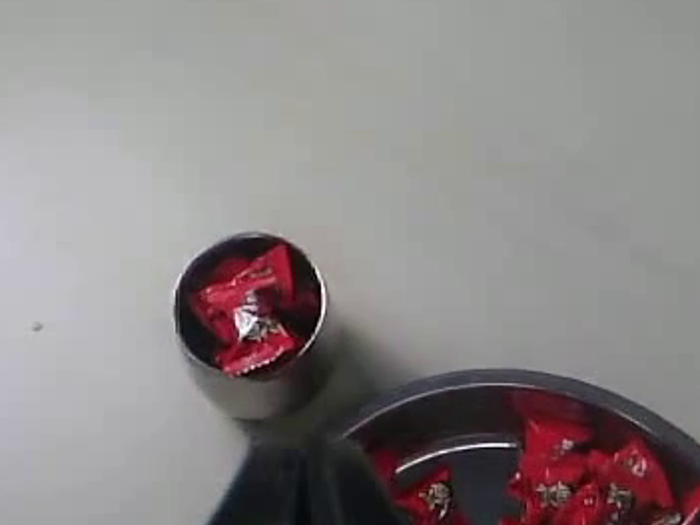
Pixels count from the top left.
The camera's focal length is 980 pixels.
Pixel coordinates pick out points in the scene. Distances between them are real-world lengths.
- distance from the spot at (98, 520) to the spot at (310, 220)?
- 7.1 in
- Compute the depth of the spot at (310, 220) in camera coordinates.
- 20.3 in
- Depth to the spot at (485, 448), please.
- 18.1 in
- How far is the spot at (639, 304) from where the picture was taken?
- 19.2 in
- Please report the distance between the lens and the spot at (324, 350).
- 17.3 in
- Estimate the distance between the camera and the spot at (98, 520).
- 18.2 in
